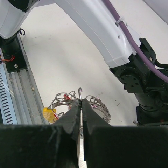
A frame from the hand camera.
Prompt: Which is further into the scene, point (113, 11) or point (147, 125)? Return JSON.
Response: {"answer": "point (147, 125)"}

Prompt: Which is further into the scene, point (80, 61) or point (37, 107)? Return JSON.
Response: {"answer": "point (80, 61)"}

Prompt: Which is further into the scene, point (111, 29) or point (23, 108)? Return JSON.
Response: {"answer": "point (23, 108)"}

